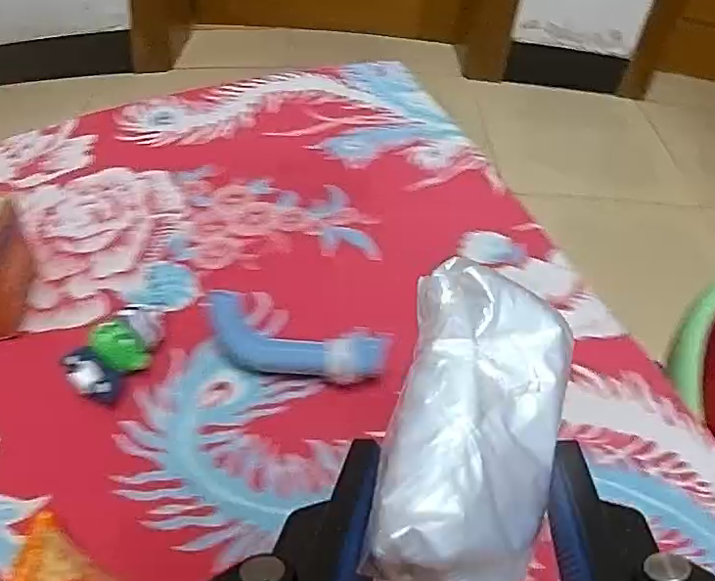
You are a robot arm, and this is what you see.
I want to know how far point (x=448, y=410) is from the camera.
I'd estimate 10.5 centimetres.
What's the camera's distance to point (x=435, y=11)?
Close to 157.6 centimetres.
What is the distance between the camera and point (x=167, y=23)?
Looks like 144.0 centimetres.
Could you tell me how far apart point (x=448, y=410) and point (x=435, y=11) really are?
Roughly 169.2 centimetres.
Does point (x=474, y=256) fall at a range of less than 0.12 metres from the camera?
No
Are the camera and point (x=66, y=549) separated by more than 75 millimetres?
Yes
